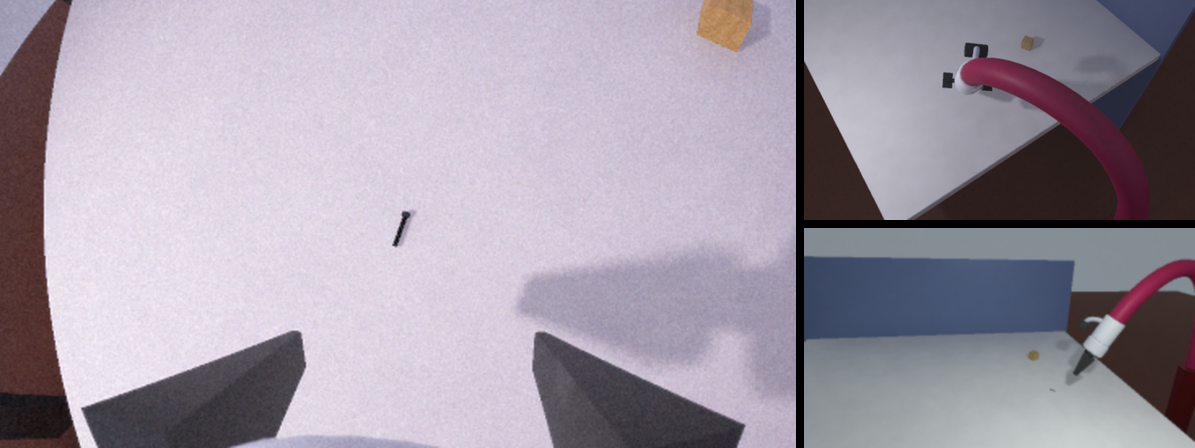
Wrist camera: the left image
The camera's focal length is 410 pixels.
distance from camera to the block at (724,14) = 17 cm
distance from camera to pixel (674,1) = 21 cm
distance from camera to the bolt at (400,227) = 22 cm
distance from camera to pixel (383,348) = 21 cm
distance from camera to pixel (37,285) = 135 cm
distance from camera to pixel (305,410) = 21 cm
